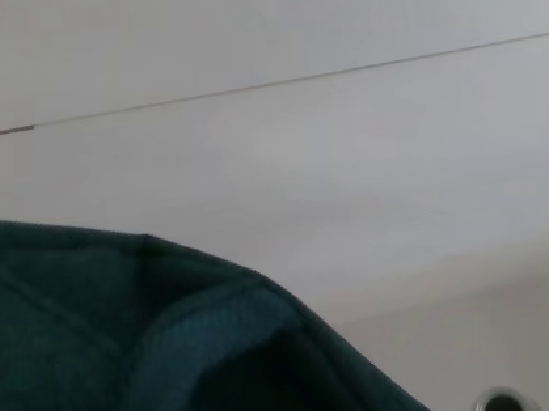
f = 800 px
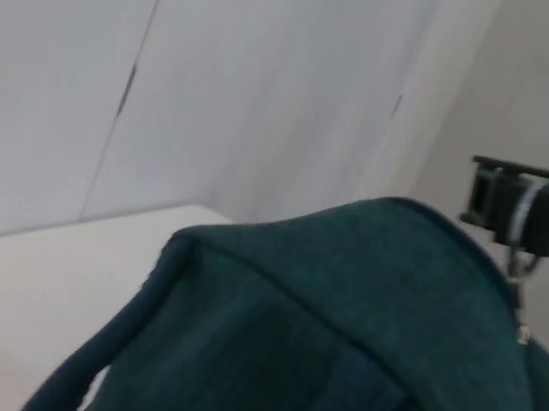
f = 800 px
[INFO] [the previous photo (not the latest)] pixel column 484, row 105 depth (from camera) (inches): 32.6
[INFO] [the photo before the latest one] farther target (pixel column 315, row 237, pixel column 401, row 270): pixel column 401, row 270
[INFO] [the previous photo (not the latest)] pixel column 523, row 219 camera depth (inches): 51.9
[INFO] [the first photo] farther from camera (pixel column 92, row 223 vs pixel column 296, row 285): pixel column 296, row 285
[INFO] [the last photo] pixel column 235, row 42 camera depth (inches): 30.6
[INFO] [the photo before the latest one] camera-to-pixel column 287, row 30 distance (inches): 23.4
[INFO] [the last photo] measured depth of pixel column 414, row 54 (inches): 50.5
